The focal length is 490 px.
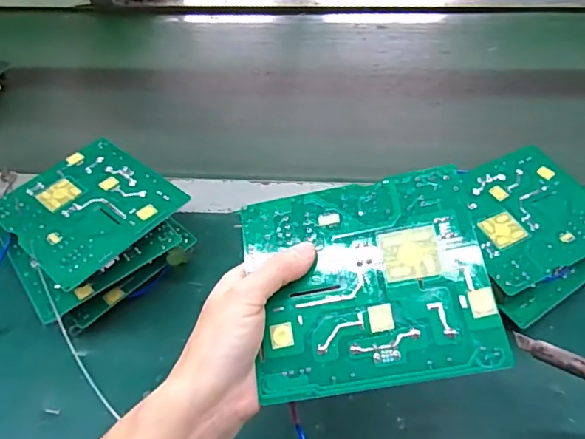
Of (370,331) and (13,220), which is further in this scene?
(13,220)

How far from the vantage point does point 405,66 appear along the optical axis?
66.1cm

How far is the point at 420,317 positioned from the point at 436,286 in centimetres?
1.9

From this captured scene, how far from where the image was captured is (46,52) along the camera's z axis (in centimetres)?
72.2

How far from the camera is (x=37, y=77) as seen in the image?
0.672 m

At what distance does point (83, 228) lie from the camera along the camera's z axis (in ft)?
1.266

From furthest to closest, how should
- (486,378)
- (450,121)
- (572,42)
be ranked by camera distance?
(572,42) → (450,121) → (486,378)

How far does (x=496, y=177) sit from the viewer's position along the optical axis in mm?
435

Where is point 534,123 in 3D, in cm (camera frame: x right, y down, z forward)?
(29.2, -11.6, 58.0)

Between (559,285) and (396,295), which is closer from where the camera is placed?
(396,295)

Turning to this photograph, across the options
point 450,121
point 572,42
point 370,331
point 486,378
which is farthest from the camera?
point 572,42

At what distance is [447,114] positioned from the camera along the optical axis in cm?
60.4

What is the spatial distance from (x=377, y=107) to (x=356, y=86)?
47 millimetres

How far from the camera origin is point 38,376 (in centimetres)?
38.5

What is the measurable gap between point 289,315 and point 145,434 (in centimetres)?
9.2

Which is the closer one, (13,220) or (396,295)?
(396,295)

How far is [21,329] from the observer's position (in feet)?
1.333

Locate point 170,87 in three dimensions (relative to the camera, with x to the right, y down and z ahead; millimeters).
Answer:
(-163, -178, 650)

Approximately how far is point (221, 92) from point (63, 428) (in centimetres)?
42.6

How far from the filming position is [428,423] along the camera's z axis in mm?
354

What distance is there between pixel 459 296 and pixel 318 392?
3.52 inches

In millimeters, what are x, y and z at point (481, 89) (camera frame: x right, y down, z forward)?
(249, -172, 629)

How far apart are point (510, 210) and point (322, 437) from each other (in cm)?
23.8
